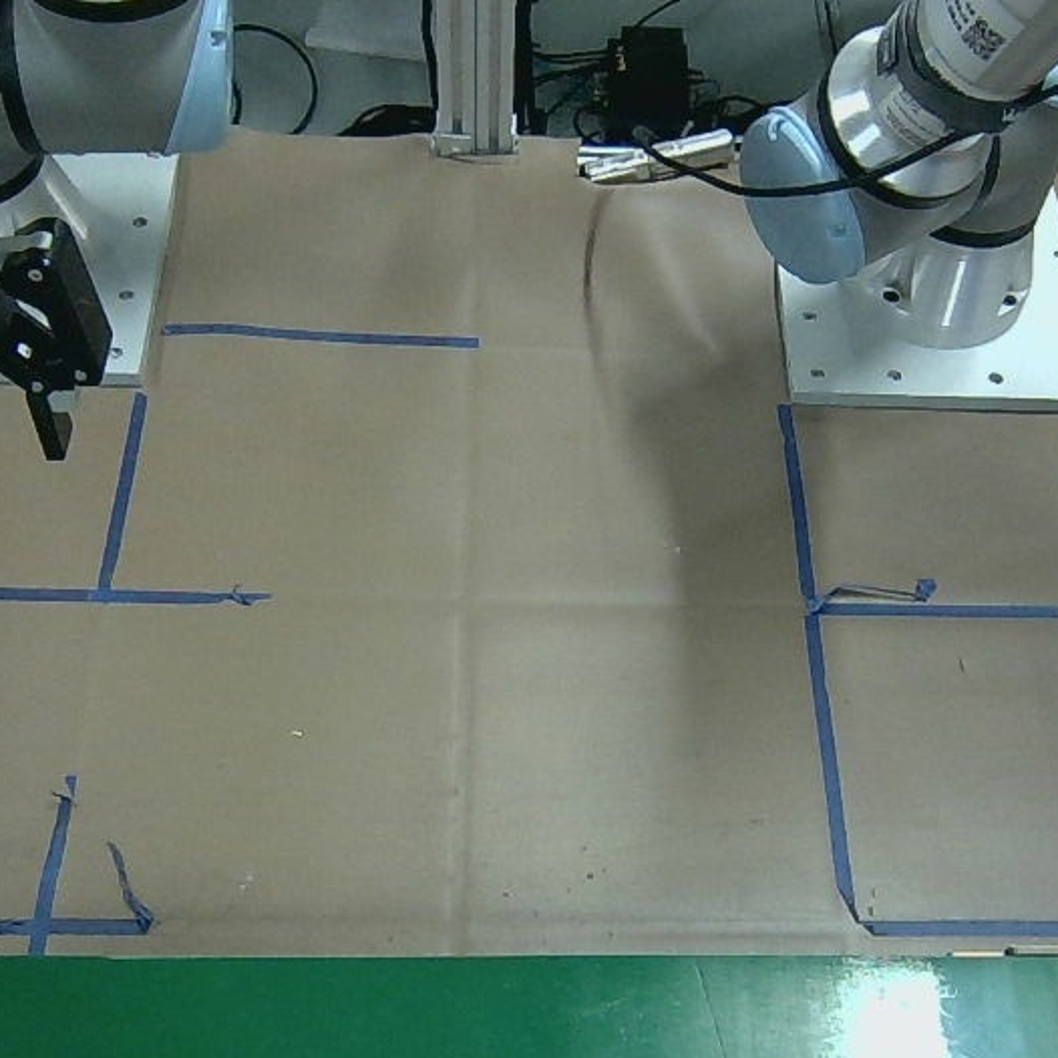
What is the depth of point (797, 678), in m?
0.95
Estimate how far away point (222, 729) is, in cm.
91.3
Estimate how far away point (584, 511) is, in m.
1.02
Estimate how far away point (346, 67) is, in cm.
228.7
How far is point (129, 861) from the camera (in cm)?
86.7
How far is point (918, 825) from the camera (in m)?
0.91
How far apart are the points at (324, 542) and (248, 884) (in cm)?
26.3
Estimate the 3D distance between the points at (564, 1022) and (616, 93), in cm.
192.3
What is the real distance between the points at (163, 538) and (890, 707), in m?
0.52
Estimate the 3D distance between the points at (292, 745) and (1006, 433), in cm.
59.4
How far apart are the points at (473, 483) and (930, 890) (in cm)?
43.4
